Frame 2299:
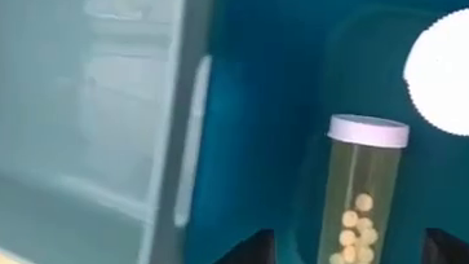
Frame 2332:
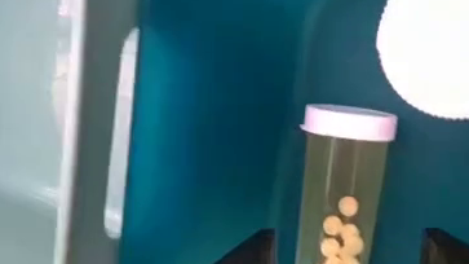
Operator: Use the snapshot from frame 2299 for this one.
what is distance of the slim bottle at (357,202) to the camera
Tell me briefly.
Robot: I'd say 0.138 metres.
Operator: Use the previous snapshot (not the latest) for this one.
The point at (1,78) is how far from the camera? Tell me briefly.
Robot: Looks like 0.243 metres.
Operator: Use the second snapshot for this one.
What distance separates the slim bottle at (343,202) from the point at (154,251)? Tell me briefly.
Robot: 0.053 metres
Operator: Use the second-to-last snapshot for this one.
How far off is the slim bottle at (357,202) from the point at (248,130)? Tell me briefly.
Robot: Looks like 0.046 metres.
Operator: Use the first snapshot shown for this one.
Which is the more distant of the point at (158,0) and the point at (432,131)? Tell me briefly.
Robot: The more distant is the point at (158,0).
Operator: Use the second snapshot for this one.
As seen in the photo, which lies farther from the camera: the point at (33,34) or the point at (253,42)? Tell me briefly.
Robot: It's the point at (33,34).
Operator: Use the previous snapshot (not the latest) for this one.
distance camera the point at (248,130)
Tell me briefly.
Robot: I'd say 0.128 metres.
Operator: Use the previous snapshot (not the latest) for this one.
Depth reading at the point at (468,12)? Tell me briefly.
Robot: Approximately 0.080 metres.
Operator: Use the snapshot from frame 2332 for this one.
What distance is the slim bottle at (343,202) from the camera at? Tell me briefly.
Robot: Around 0.117 metres.
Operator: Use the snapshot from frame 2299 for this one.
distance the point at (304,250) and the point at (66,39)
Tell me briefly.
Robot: The distance is about 0.151 metres.
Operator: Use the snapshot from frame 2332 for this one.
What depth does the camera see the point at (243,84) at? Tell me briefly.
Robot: 0.120 metres or so.
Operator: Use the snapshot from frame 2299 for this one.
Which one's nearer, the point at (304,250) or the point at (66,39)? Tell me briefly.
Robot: The point at (304,250) sits closer.
